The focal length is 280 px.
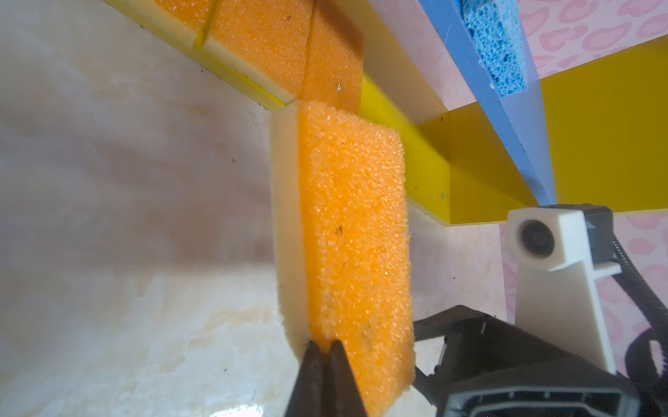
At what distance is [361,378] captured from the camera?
10.4 cm

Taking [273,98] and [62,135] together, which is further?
[273,98]

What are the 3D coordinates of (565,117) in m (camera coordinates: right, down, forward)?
(0.312, -0.116, 0.380)

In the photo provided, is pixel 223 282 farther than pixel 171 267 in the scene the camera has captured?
Yes

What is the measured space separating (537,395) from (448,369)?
6.6cm

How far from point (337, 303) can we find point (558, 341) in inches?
5.96

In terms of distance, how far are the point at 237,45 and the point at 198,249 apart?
12.3 centimetres

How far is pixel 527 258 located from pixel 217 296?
0.635 feet

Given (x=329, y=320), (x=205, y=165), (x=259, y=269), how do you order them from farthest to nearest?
(x=259, y=269) → (x=205, y=165) → (x=329, y=320)

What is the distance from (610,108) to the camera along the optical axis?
35.2 cm

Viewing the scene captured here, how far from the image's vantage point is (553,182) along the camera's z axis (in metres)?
0.37

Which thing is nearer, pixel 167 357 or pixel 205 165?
pixel 167 357

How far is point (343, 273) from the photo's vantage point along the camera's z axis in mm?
101

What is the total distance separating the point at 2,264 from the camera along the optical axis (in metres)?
0.11

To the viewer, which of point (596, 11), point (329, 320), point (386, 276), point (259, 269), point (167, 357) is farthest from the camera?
point (596, 11)

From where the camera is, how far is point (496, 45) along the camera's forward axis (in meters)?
0.15

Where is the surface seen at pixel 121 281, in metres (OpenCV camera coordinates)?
(-0.111, 0.035, 0.140)

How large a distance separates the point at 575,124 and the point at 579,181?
7.4cm

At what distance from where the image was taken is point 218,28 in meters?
0.16

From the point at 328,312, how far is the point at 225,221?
0.389 ft

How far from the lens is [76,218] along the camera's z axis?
0.13 m

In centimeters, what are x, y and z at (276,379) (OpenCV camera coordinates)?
(-4.3, 11.6, 20.2)

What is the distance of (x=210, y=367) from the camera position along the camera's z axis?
169 mm
